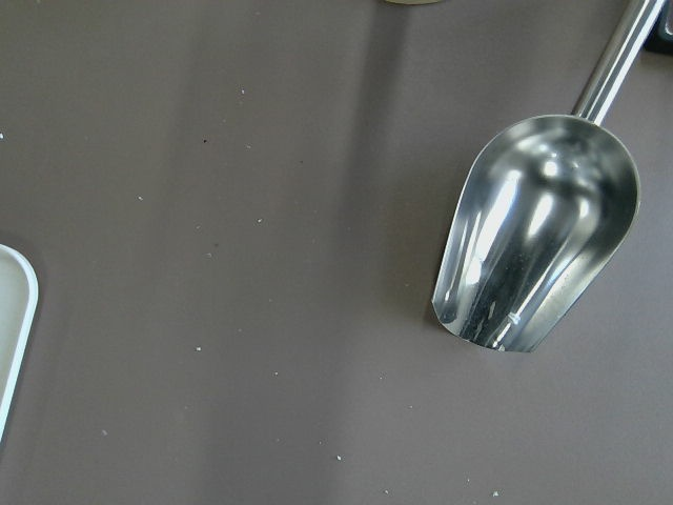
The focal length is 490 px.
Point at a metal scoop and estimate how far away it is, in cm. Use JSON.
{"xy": [536, 233], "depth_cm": 29.6}
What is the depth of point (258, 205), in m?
0.333
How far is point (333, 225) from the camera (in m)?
0.329
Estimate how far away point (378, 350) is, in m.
0.322
